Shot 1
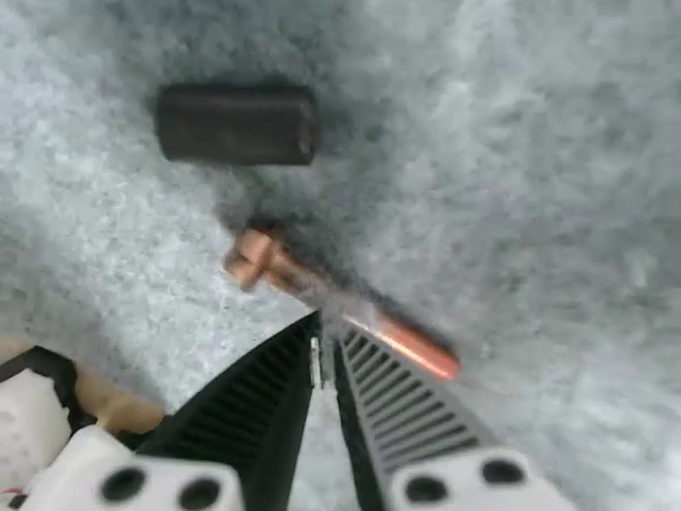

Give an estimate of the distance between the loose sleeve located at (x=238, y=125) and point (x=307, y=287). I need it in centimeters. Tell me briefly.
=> Roughly 4.8 cm.
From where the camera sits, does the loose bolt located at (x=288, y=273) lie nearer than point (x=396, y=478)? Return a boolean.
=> false
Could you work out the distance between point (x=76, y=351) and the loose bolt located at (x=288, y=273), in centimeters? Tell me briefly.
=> That's roughly 8.3 cm.
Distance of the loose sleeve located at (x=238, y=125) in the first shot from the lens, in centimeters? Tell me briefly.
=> That's 11.7 cm.
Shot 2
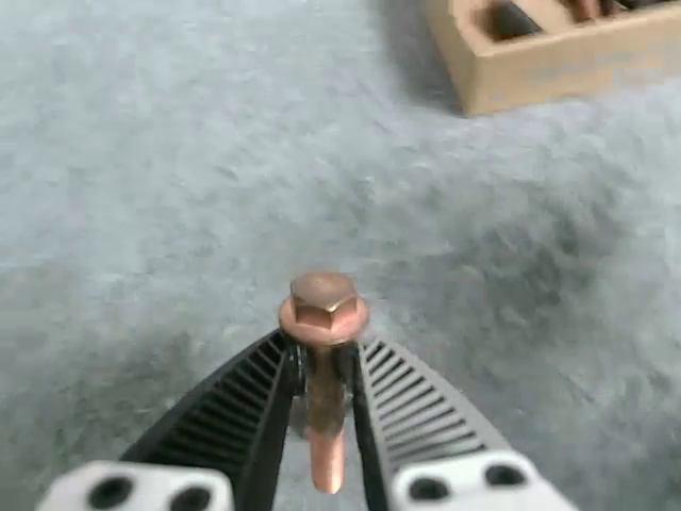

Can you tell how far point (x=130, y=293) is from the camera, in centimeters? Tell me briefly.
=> Around 27.9 cm.
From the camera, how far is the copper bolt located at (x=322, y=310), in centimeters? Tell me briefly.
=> Somewhere near 11.4 cm.
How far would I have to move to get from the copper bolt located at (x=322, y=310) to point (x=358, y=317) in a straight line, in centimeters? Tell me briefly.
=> Just about 1.1 cm.
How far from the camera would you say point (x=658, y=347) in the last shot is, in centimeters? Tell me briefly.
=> About 23.0 cm from the camera.
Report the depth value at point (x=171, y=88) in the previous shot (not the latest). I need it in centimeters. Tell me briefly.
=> Point (x=171, y=88) in the previous shot (not the latest) sits about 11.9 cm away.
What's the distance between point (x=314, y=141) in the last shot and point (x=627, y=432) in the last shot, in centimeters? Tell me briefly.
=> 23.0 cm or so.
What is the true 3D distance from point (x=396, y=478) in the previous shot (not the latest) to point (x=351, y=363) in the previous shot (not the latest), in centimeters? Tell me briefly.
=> Around 3.9 cm, point to point.
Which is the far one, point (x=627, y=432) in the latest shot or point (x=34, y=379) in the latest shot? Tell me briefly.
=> Point (x=34, y=379) in the latest shot is more distant.
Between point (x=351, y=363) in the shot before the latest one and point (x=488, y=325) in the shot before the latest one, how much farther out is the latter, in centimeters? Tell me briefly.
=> My estimate is 3.1 cm.
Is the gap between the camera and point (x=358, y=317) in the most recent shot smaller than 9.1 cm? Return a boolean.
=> false
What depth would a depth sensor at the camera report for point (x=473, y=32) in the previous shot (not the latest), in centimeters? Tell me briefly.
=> The camera is 10.8 cm from point (x=473, y=32) in the previous shot (not the latest).
